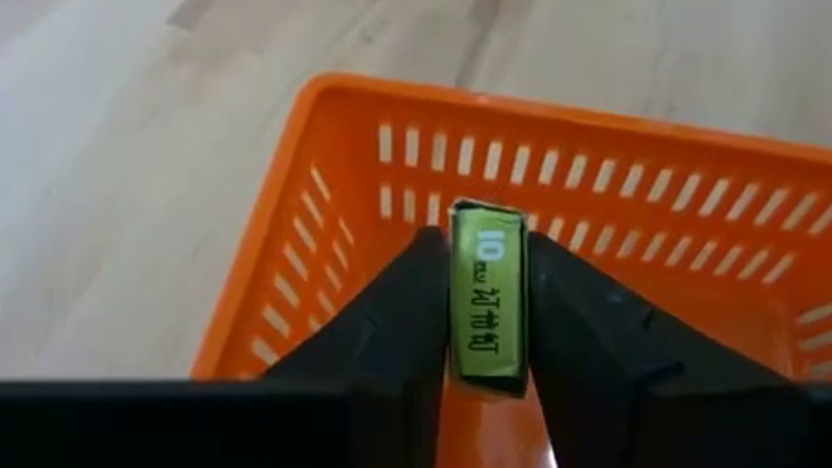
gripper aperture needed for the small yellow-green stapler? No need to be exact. 1 centimetre
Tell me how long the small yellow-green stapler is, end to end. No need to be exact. 3 centimetres
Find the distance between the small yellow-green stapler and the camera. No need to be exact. 9 centimetres
